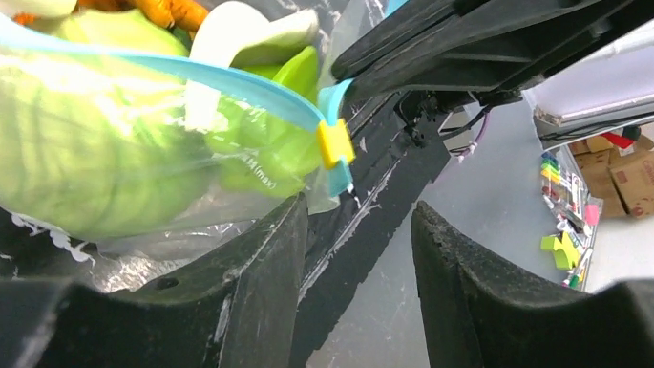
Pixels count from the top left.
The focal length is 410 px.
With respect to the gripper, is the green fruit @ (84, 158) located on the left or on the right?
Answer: Left
